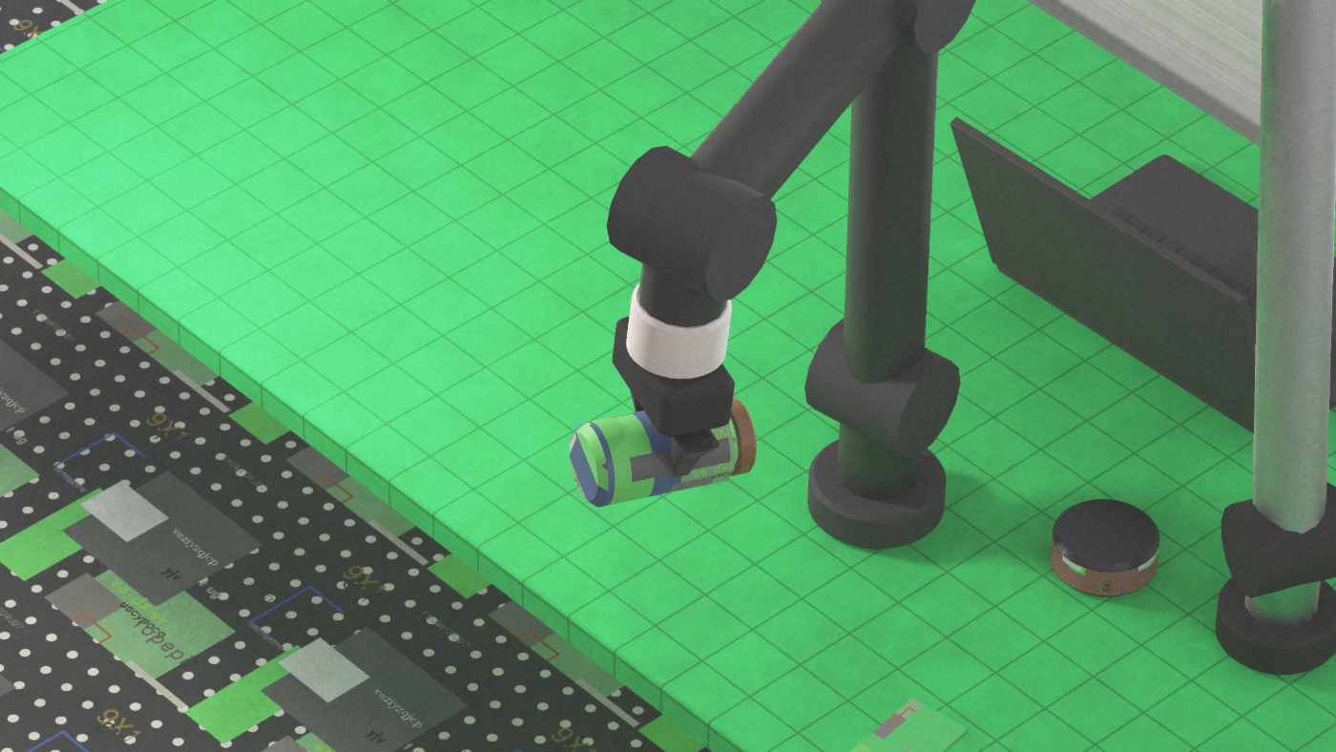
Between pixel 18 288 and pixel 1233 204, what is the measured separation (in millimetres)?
1444

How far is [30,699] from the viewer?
530.3 centimetres

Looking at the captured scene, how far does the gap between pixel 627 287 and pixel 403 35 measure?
399 millimetres

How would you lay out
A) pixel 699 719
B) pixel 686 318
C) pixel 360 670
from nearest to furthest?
pixel 686 318
pixel 699 719
pixel 360 670

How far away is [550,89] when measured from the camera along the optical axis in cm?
499.2

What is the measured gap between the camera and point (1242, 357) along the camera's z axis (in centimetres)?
455.9

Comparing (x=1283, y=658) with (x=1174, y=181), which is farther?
(x=1174, y=181)

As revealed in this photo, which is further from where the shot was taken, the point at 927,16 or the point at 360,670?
the point at 360,670

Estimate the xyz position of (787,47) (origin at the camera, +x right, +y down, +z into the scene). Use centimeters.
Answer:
(8.7, -24.0, 417.3)

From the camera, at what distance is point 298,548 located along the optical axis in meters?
5.468

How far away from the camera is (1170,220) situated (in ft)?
15.910

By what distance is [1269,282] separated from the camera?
4266mm

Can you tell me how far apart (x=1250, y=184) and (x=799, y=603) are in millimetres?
669

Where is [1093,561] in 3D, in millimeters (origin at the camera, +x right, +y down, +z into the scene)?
(334, 146, 4485)

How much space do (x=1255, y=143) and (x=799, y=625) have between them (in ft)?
2.618

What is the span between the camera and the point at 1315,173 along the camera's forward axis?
13.807ft

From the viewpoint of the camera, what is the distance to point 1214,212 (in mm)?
4859

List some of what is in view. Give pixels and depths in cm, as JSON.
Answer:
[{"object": "jar", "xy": [645, 457], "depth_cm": 421.1}, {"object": "laptop", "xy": [1132, 266], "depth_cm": 459.2}]
